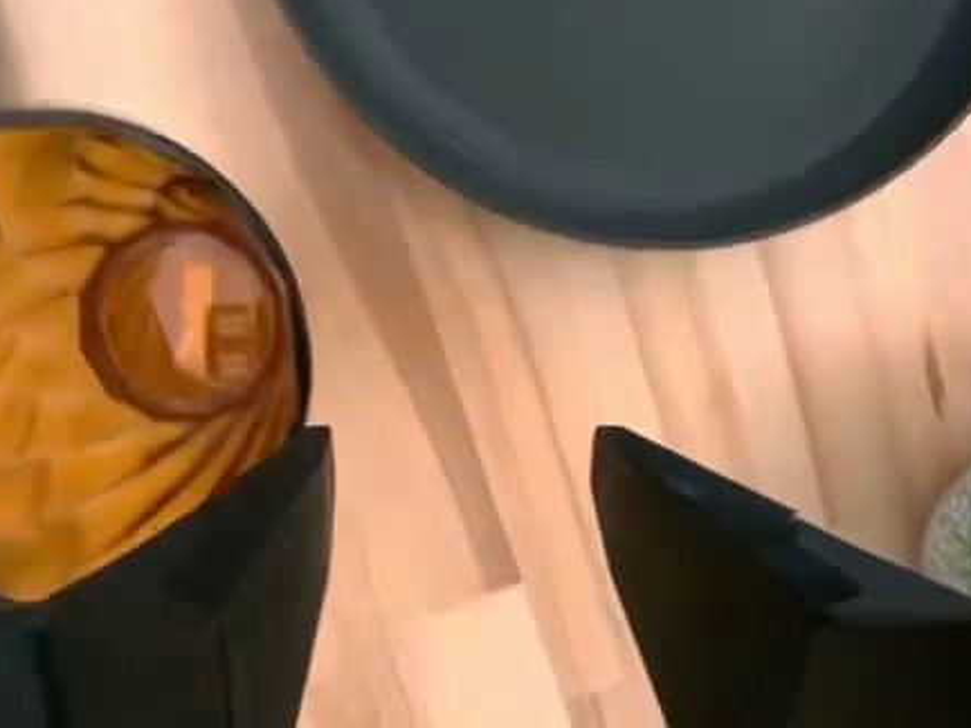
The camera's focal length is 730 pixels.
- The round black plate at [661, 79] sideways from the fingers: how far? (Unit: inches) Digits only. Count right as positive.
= 3.0
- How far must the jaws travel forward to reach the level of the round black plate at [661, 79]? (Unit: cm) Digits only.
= 16.7
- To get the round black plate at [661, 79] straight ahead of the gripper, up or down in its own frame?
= up
